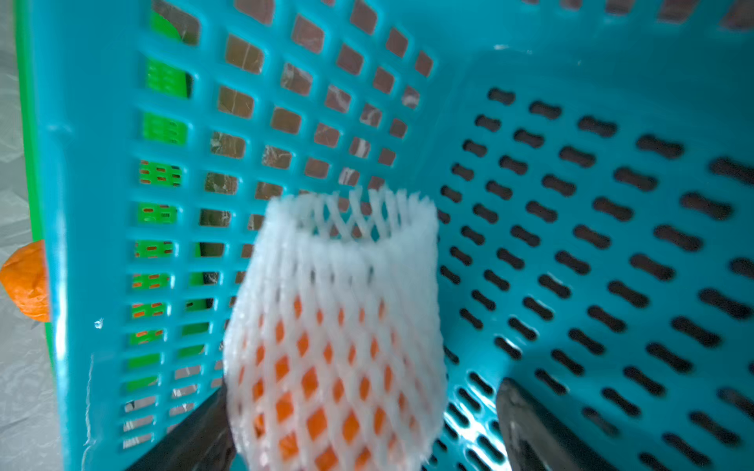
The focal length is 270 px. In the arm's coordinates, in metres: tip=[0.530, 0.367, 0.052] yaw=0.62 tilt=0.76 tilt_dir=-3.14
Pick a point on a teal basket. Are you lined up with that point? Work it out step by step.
Teal basket: at (591, 183)
Going straight down, the gripper lands at: (370, 387)
Offset right in the image ≈ 0.058 m
Offset up in the image ≈ 0.066 m
Image right, in the arm's axes = (cos(yaw), sin(yaw)) = (cos(0.62), sin(0.62)) = (0.814, 0.581)
Image up, in the arm's axes = (-sin(yaw), cos(yaw)) = (-0.581, 0.814)
Move = offset right × image right + offset up × image up = 0.058 × (0.814, 0.581) + 0.066 × (-0.581, 0.814) = (0.009, 0.087) m
Target = tip + move = (0.530, 0.367) + (0.009, 0.087) = (0.539, 0.454) m
Distance to move = √(0.009² + 0.087²) = 0.087 m
Lined up (within 0.02 m)? 0.087 ≥ 0.02, so no
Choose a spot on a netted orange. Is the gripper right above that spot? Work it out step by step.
Netted orange: at (318, 367)
Going straight down, the gripper lands at: (370, 387)
Offset right in the image ≈ 0.005 m (as if seen from straight overhead; perspective puts the point's pixel left of the landing spot)
Offset up in the image ≈ 0.021 m
Image right, in the arm's axes = (cos(yaw), sin(yaw)) = (cos(0.62), sin(0.62)) = (0.814, 0.581)
Image up, in the arm's axes = (-sin(yaw), cos(yaw)) = (-0.581, 0.814)
Move = offset right × image right + offset up × image up = 0.005 × (0.814, 0.581) + 0.021 × (-0.581, 0.814) = (-0.008, 0.020) m
Target = tip + move = (0.530, 0.367) + (-0.008, 0.020) = (0.522, 0.387) m
Distance to move = √((-0.008)² + 0.020²) = 0.022 m
Lined up (within 0.02 m)? 0.022 ≥ 0.02, so no
